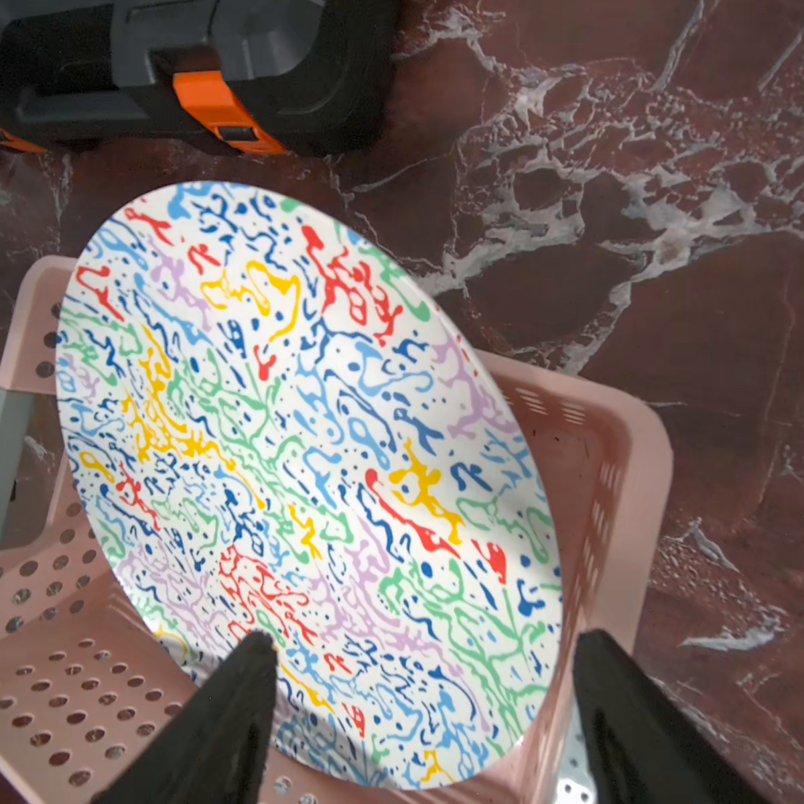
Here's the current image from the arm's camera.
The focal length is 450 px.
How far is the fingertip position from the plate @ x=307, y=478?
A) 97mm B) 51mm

A

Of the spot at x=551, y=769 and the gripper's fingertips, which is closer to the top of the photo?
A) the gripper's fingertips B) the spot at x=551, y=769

A

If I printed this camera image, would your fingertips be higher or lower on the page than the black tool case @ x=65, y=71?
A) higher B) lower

B

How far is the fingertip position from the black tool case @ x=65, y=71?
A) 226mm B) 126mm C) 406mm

C

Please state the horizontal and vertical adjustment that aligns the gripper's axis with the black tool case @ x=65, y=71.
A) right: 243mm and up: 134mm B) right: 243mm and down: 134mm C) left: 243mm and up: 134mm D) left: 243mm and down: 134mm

C

